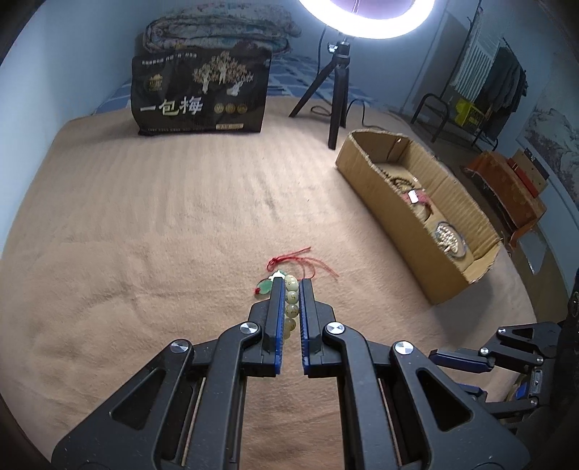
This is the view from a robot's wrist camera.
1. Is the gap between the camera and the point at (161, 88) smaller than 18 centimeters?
no
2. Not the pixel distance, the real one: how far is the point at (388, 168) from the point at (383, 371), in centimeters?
approx 36.8 centimeters
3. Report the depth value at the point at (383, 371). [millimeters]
Estimated at 62 millimeters.
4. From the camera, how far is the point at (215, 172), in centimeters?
Depth: 27.5 centimeters.
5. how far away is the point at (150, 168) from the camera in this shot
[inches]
It's roughly 10.2 inches from the lens.
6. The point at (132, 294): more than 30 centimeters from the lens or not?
no
